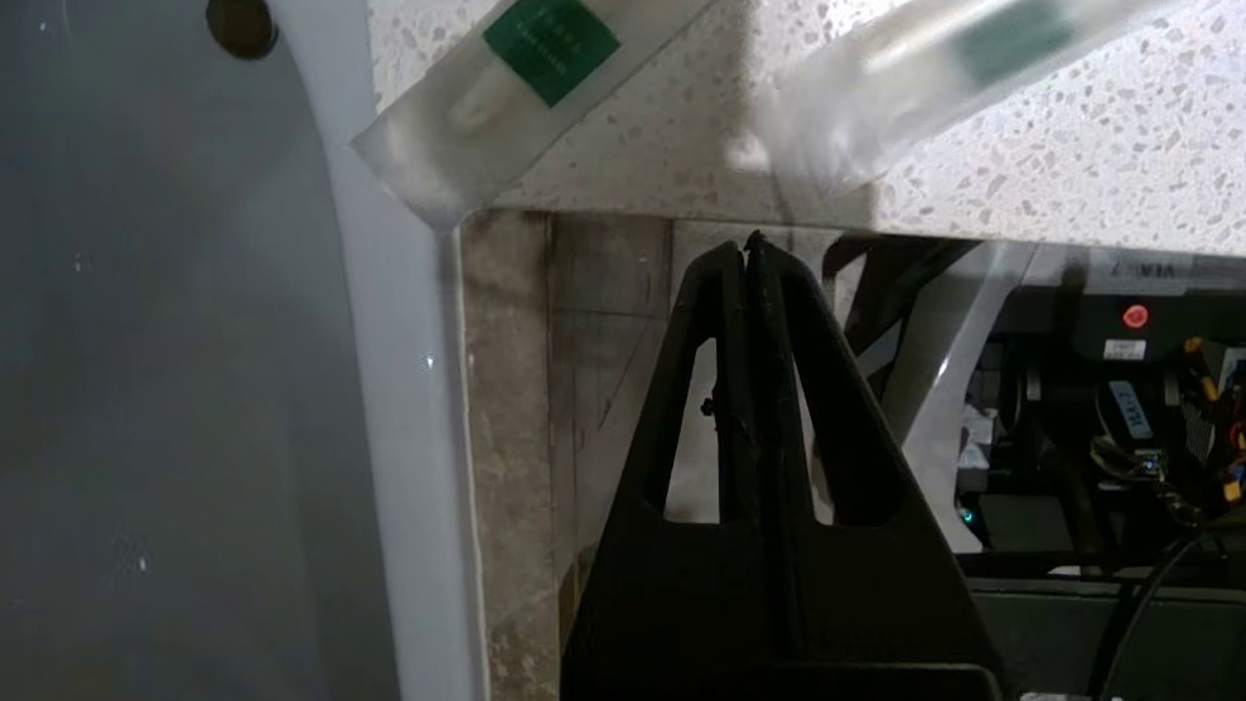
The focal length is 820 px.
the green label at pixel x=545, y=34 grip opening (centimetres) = 2.7
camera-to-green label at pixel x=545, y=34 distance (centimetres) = 23.0
